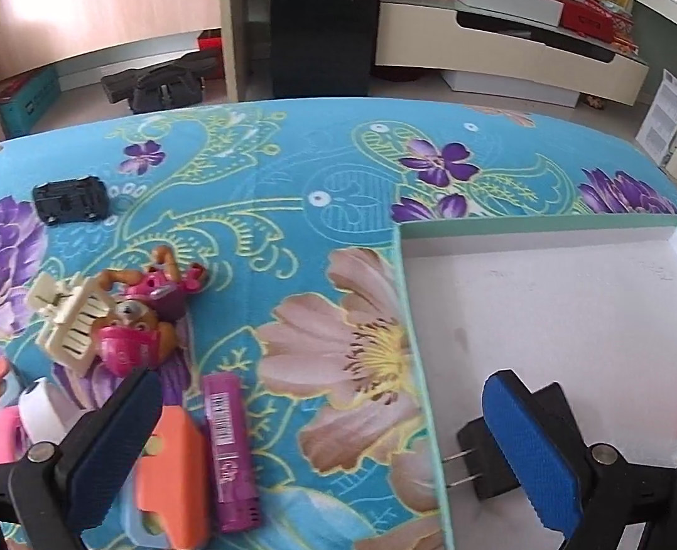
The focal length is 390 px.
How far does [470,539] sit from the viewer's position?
14.3cm

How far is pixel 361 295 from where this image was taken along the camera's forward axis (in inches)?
8.86

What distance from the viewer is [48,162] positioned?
286mm

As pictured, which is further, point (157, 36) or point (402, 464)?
point (157, 36)

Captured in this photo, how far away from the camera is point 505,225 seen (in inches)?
9.13

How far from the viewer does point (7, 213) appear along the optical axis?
0.807 ft

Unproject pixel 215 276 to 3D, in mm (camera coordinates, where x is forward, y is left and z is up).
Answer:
(229, 75, -1)

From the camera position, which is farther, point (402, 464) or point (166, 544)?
point (402, 464)

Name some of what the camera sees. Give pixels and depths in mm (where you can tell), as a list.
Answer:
- flowered cloth (313, 204): 264 mm
- tray (416, 318)

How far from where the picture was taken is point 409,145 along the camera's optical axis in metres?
0.308

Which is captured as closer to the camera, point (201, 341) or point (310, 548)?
point (310, 548)

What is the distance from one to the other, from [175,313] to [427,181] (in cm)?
20.3

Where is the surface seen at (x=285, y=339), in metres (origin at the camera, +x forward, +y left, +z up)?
(0.206, 0.028, -0.035)

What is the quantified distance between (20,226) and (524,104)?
1.620 meters

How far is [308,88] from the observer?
1148 millimetres

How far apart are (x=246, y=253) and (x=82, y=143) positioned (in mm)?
231

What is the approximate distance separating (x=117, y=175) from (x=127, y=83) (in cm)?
99.0

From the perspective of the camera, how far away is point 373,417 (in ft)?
0.598
